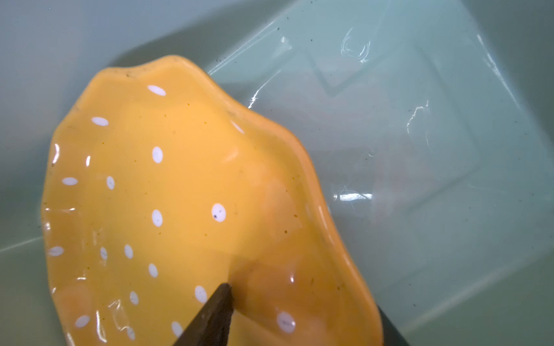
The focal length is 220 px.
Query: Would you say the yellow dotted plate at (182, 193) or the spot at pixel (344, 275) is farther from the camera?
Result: The yellow dotted plate at (182, 193)
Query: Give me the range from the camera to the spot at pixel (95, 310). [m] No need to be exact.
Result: About 0.14 meters
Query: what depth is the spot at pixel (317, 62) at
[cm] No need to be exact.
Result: About 13 centimeters
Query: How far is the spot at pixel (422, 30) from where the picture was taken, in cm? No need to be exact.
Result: About 13 centimeters
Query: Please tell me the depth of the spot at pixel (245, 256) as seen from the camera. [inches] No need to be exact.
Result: About 4 inches
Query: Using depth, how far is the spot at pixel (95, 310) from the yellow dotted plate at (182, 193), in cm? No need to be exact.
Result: About 11 centimeters
